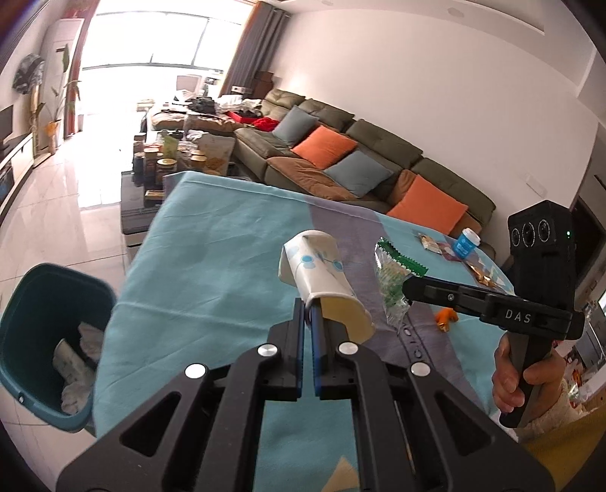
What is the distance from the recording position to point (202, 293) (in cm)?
19.5

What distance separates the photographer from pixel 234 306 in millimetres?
200

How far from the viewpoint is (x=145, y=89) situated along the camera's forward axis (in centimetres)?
274.0

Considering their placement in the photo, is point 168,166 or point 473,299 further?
point 168,166

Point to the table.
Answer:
[212, 265]

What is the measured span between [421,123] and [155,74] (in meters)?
4.37

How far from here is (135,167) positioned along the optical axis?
849 millimetres

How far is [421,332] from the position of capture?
25.8cm

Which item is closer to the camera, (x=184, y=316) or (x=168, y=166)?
(x=184, y=316)

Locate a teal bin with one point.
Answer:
(57, 341)

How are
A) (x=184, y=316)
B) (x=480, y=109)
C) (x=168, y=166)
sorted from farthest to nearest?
(x=480, y=109) > (x=168, y=166) > (x=184, y=316)

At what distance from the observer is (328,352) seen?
79mm

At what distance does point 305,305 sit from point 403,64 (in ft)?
7.71

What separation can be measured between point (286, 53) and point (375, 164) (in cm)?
253.3

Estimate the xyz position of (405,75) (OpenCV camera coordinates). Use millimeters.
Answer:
(891, -1510, 1538)

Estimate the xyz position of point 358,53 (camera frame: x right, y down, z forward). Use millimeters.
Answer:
(562, -2019, 1812)

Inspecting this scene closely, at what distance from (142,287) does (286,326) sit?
0.520 ft

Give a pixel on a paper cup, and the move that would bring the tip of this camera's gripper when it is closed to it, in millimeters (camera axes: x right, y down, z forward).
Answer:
(318, 276), offset (8, -16, -3)

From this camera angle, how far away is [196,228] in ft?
0.84

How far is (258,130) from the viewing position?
7.068 ft
